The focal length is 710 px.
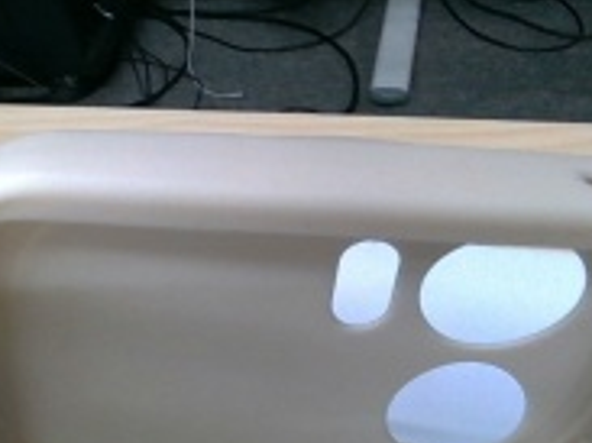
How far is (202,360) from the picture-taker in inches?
2.96

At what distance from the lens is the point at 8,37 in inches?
51.01

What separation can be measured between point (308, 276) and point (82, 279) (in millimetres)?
23

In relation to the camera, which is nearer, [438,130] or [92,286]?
[92,286]

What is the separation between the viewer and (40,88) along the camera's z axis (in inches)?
53.63

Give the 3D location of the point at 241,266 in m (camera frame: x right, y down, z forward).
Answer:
(-0.006, 0.005, 0.070)

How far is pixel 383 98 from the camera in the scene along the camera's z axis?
1.322 meters

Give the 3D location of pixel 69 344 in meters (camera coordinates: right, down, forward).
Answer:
(-0.024, 0.013, 0.072)

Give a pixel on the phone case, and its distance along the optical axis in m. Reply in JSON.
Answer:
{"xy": [215, 350], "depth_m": 0.075}

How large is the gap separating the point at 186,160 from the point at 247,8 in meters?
1.553

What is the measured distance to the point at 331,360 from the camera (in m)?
0.077

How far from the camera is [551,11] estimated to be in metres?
1.436

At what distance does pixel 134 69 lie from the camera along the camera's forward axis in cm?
145.5

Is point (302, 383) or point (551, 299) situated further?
point (551, 299)

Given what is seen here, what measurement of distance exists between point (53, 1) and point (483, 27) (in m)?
0.818

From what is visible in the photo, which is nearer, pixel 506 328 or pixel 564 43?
pixel 506 328

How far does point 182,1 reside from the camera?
1562 millimetres
